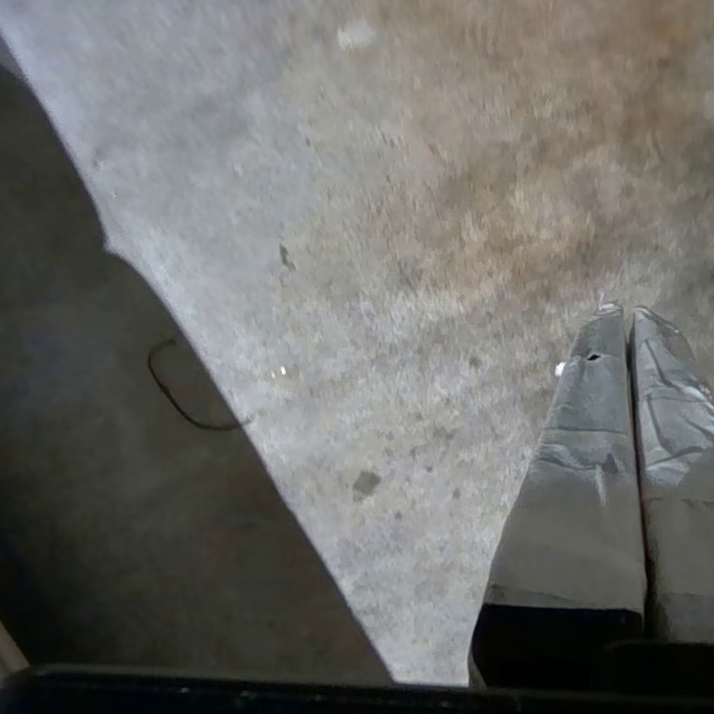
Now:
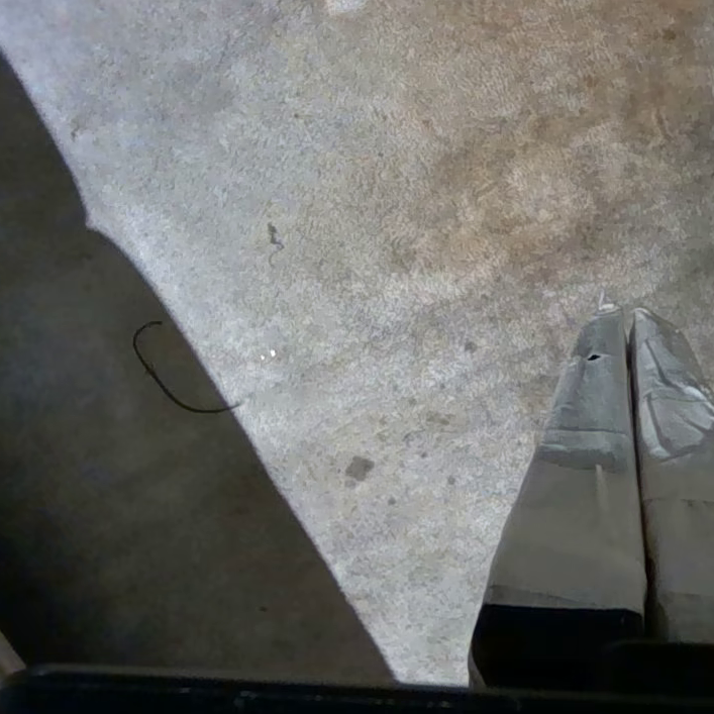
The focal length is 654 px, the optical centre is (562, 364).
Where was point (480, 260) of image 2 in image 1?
[483, 278]
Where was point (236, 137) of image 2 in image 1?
[251, 164]
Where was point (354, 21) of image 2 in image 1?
[364, 54]
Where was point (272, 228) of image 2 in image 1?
[283, 250]
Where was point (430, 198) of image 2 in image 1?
[436, 219]
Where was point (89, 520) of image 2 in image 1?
[101, 537]
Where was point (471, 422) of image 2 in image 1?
[475, 436]
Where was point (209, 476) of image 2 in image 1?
[219, 492]
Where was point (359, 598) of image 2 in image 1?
[365, 613]
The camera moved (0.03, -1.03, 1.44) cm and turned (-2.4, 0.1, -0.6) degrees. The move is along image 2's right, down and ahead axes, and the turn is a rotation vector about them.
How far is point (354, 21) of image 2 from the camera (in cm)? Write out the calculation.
In image 1: (364, 54)
Lens distortion: small
Without the rotation = (364, 54) rotated by (2.4, -0.1, 0.6) degrees = (362, 17)
Shift in x = 362 - 354 = 8 px, too small to triangulate
Estimated depth: about 44.8 cm
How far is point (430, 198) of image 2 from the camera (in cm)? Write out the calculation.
In image 1: (436, 219)
Lens distortion: small
Without the rotation = (436, 219) rotated by (2.4, -0.1, 0.6) degrees = (435, 189)
Shift in y = 189 - 198 = -9 px, too small to triangulate
Estimated depth: about 47.4 cm
